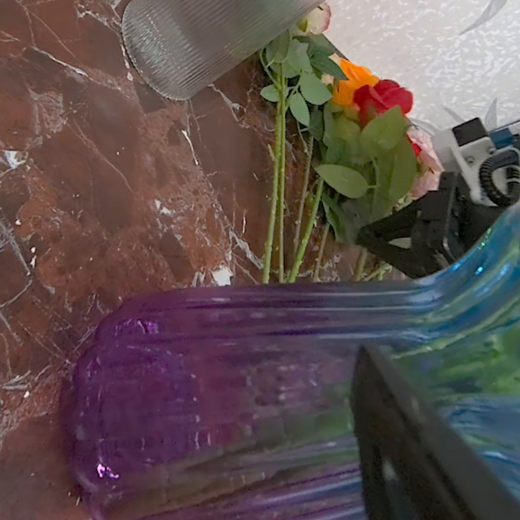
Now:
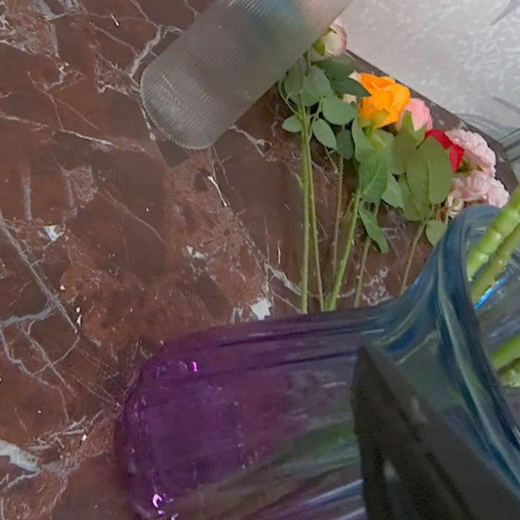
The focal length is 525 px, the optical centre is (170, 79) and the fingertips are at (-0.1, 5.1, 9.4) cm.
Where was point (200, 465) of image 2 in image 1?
[151, 440]
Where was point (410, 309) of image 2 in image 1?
[471, 283]
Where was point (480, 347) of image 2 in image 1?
out of view
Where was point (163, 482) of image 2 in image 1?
[112, 454]
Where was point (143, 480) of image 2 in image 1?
[90, 449]
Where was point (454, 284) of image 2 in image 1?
out of view
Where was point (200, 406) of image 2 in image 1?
[158, 374]
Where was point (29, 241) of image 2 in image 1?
out of view
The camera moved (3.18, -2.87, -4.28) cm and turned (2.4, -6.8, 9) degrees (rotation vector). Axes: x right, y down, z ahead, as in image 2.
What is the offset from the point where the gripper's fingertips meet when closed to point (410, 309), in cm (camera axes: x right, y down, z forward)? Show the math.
Match in image 1: (471, 283)
Lens distortion: small
Without the rotation = (471, 283) rotated by (-2.4, 6.8, -9) degrees = (600, 267)
Parallax in x = 600 - 410 = 190 px
Pixels from centre = 600 - 170 = 430 px
Depth = (focal length * move right - pixels from centre * move ahead) / parallax = (525 * 3.18 - 430 * (-4.28)) / 190 = (1669.5 - (-1840.4)) / 190 = 3509.9 / 190 = 18.5 cm
Right of the camera ≈ 8.5 cm
Down from the camera ≈ 7.6 cm
Offset = (right, down, depth) - fingertips = (8.5, 7.6, 18.5) - (-0.1, 5.1, 9.4) = (8.6, 2.5, 9.1) cm
Between the fingers? no
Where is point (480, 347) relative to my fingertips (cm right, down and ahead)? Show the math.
Match in image 1: out of view, so can't triangulate
Estimated depth ≈ 15.2 cm
Right of the camera ≈ 9.0 cm
Down from the camera ≈ 7.3 cm
Offset = (right, down, depth) - fingertips = (9.0, 7.3, 15.2) - (-0.1, 5.1, 9.4) = (9.1, 2.2, 5.8) cm
Between the fingers? no
